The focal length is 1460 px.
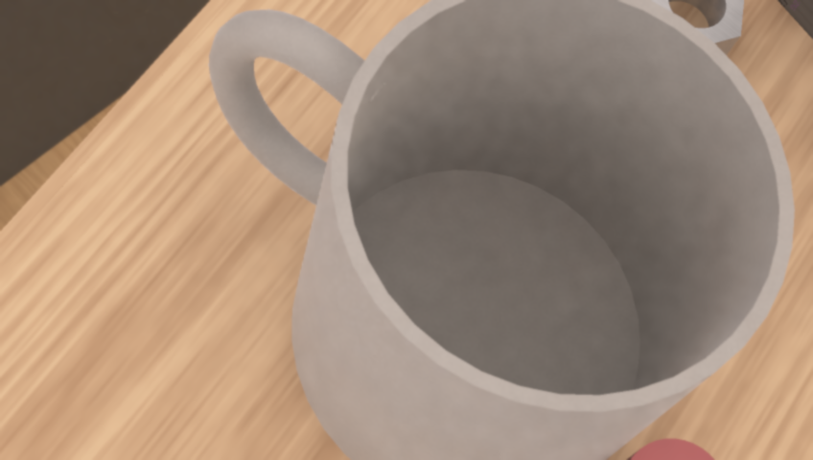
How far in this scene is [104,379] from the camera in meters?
0.346

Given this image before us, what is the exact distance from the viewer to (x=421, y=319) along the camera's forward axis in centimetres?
35.9

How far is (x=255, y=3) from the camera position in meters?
0.389

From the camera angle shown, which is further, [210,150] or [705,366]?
[210,150]

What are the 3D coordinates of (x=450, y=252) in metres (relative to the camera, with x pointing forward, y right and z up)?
(0.366, 0.011, -0.006)

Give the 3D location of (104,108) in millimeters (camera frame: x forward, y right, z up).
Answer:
(1628, -336, 135)

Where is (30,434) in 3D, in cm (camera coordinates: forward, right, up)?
(33.8, -8.7, -4.7)

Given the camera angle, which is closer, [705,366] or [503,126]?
[705,366]

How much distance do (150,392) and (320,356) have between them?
0.168 feet

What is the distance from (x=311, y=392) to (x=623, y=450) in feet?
0.258

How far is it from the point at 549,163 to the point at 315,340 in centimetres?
8.2

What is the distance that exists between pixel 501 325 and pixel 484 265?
0.052ft

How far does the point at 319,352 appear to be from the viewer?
1.045 ft

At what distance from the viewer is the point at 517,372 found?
35.7cm

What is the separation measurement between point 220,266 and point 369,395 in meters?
0.075

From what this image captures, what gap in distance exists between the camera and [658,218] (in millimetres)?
343

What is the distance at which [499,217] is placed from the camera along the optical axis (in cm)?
37.2

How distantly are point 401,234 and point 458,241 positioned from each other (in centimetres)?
1.5

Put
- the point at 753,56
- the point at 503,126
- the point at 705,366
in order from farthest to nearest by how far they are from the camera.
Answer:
the point at 753,56 > the point at 503,126 > the point at 705,366

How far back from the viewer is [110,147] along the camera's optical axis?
0.367 meters

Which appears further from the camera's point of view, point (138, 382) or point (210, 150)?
point (210, 150)

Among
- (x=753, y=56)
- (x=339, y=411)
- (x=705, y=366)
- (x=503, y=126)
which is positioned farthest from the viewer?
(x=753, y=56)

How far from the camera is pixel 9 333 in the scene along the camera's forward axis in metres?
0.346
